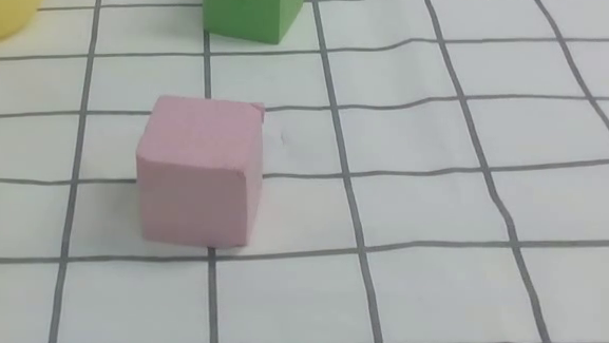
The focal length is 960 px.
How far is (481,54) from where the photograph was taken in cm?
39.4

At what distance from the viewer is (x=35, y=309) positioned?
0.918 feet

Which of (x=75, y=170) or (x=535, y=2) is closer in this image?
(x=75, y=170)

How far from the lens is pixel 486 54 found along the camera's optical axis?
394 mm

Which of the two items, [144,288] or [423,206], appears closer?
[144,288]

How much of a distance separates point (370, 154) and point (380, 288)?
6.6 cm

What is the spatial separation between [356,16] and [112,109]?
0.381 ft

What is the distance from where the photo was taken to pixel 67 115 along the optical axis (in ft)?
1.168

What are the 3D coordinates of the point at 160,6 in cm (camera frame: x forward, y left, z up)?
(41.9, 6.2, 7.2)

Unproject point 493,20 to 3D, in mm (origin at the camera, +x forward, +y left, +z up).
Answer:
(413, -76, 61)

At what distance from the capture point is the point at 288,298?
0.289 meters

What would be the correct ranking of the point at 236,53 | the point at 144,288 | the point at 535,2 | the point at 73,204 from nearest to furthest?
the point at 144,288
the point at 73,204
the point at 236,53
the point at 535,2

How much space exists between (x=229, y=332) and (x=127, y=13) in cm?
18.9

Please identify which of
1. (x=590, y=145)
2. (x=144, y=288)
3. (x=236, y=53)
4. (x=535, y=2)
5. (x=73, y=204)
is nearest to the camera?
(x=144, y=288)

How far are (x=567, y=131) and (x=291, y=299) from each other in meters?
0.129

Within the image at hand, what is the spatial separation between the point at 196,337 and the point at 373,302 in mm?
54

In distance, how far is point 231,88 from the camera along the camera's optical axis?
374 millimetres

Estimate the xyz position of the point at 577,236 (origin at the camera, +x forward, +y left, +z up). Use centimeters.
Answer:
(31.3, -8.5, -2.1)

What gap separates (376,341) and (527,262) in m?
0.058

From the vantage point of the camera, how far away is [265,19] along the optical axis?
1.290 ft

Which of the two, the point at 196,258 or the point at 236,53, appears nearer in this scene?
the point at 196,258

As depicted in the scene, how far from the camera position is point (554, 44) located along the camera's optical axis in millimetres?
401

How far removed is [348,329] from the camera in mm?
280
